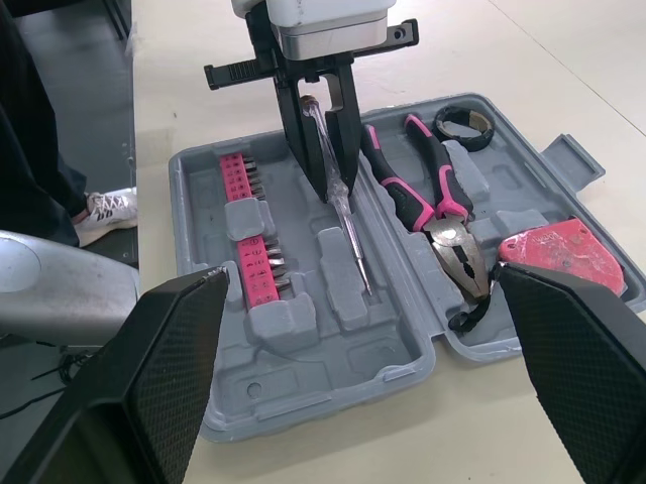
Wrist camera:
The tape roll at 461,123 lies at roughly 31.0 cm from the camera.
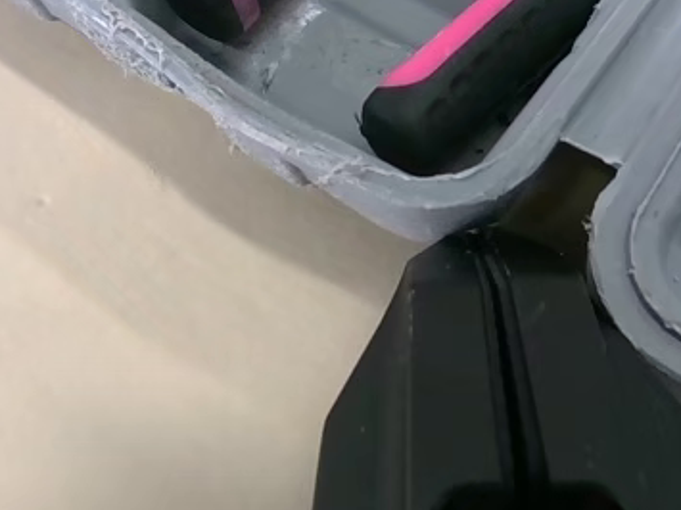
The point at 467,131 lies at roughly 9.1 cm from the camera.
